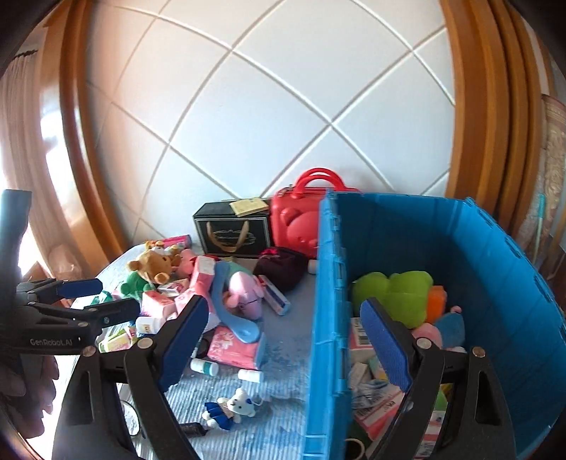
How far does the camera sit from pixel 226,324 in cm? 48.1
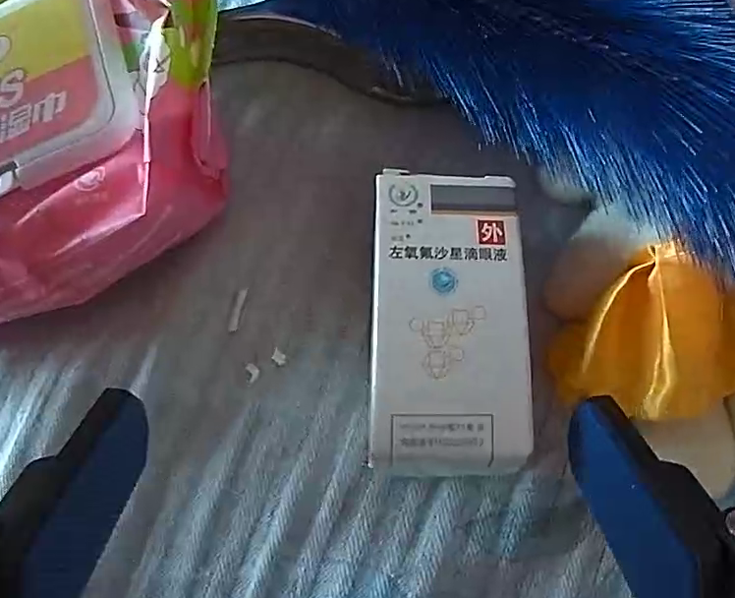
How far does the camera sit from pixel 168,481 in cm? 13.3
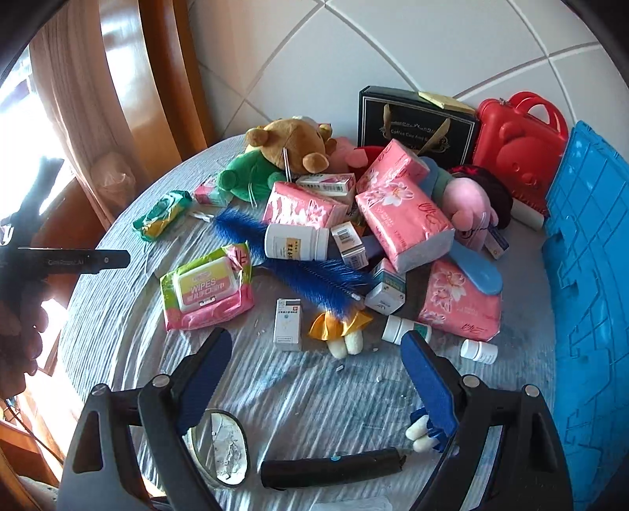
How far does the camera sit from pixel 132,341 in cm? 30.2
